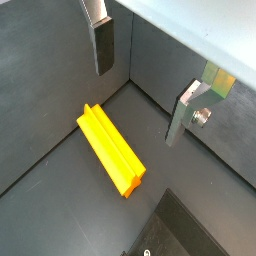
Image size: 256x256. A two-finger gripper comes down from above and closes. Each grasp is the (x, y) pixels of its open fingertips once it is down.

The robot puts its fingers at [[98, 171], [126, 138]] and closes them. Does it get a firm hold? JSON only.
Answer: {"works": true}

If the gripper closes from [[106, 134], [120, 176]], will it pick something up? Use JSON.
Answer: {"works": false, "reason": "too_narrow"}

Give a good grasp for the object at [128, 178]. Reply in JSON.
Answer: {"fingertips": [[92, 162], [123, 134]]}

